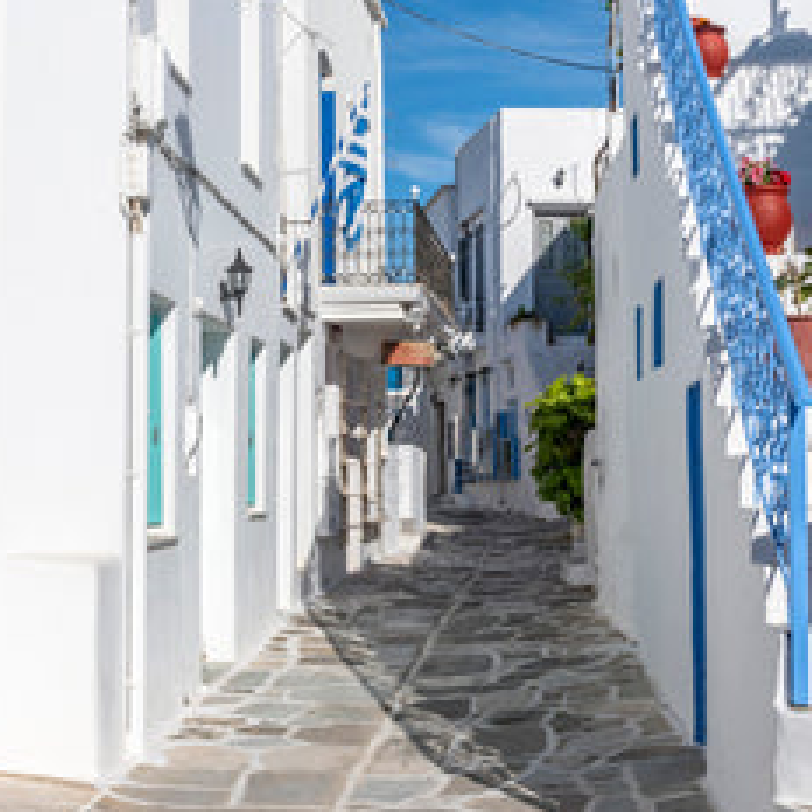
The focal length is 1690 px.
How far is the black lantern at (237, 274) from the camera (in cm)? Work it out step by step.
Endpoints: (241, 248), (225, 301)
True span ≈ 36.8 cm
Span in pixels = √((241 - 225)² + (301 - 248)²) = 55 px
Depth = focal length · true span / span in pixels = 1690 · 36.8 / 55 = 1130.8 cm
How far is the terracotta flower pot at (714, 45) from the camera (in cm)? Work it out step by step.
Endpoints: (705, 17), (719, 79)
True span ≈ 39.4 cm
Span in pixels = √((719 - 705)² + (79 - 17)²) = 64 px
Depth = focal length · true span / span in pixels = 1690 · 39.4 / 64 = 1040.4 cm
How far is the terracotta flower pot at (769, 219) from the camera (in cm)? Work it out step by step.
Endpoints: (766, 185), (776, 255)
True span ≈ 34.5 cm
Span in pixels = √((776 - 766)² + (255 - 185)²) = 71 px
Depth = focal length · true span / span in pixels = 1690 · 34.5 / 71 = 821.2 cm
